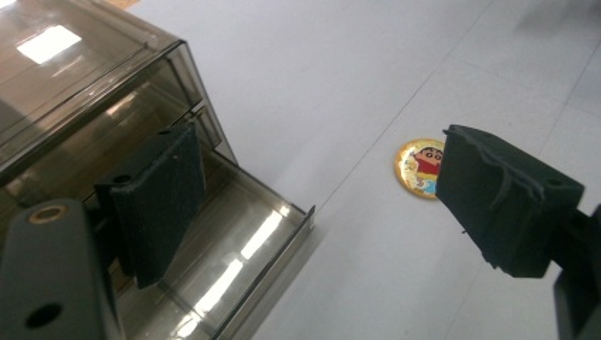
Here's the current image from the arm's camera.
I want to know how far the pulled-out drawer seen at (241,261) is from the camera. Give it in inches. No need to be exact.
7 inches.
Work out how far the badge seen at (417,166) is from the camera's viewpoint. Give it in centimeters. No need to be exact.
20 centimeters.
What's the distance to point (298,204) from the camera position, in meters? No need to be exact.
0.20 meters.
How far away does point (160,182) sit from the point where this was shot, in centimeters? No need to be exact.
7 centimeters.
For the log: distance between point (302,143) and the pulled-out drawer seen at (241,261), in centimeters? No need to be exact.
9 centimeters.
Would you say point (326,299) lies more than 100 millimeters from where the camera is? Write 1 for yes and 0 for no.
1
